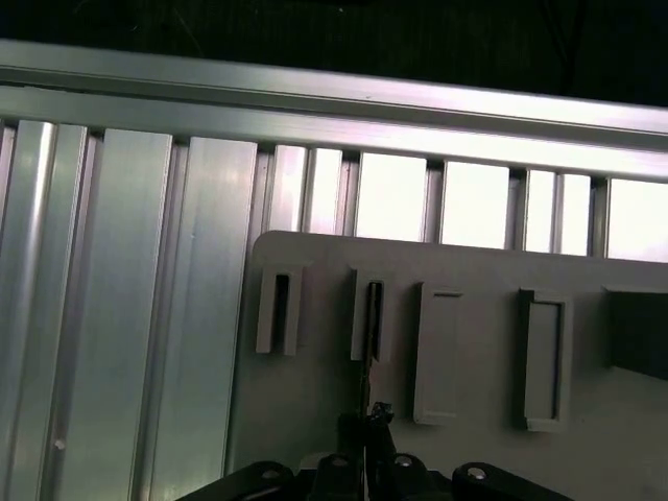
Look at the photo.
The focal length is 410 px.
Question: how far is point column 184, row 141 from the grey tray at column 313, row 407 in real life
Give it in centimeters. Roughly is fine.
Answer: 13 centimeters

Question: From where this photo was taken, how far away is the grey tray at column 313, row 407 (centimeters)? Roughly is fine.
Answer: 18 centimeters

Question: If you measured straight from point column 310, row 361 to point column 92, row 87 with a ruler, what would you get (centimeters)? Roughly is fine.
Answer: 16 centimeters

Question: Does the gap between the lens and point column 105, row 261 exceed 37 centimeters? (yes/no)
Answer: no

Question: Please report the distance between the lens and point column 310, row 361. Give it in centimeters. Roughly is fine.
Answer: 18 centimeters

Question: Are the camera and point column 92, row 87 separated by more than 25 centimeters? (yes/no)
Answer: no

